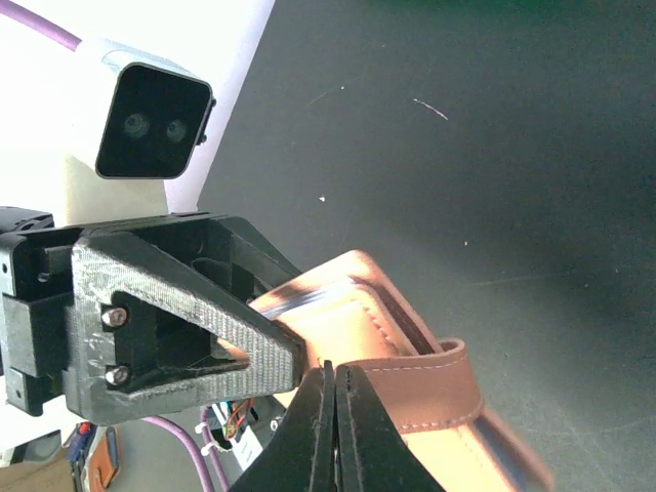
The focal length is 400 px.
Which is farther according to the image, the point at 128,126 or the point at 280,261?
the point at 280,261

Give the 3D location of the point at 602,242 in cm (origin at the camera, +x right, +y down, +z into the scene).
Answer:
(15.4, -0.3, 21.9)

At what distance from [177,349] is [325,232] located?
9.06 inches

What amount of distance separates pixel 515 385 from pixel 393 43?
293mm

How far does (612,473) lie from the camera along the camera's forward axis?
0.200 metres

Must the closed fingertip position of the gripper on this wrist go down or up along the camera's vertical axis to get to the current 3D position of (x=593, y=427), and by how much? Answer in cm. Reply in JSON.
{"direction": "down", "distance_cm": 6.2}

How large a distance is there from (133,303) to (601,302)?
0.229 metres

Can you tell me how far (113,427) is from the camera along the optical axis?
64.9 centimetres

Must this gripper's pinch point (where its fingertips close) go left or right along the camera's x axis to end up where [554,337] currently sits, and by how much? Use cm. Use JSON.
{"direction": "right", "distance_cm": 13.0}

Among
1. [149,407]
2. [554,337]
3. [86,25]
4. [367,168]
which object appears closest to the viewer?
[149,407]

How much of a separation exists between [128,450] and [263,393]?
613mm

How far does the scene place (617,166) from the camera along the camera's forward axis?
219 millimetres

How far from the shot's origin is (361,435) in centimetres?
6.0

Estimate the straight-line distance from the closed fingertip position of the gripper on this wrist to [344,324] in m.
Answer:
0.023

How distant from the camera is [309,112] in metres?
0.426

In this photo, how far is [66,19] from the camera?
1.507ft

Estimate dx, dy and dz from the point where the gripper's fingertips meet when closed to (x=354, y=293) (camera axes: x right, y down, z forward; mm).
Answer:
(6, -20, 18)

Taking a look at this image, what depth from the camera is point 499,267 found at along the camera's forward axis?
0.257m

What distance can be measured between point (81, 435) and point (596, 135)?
35.52 inches

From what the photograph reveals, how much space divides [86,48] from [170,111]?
3.2 centimetres

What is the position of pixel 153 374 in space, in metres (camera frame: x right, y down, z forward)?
(-0.061, 0.045, 0.142)

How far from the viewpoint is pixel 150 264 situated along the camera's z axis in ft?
0.415

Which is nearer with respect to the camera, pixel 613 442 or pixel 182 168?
pixel 182 168

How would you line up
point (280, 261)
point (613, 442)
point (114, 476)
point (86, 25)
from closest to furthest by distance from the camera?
1. point (280, 261)
2. point (613, 442)
3. point (86, 25)
4. point (114, 476)

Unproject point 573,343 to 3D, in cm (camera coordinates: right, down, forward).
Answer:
(13.9, 5.4, 22.1)

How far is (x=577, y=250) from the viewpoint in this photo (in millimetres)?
227
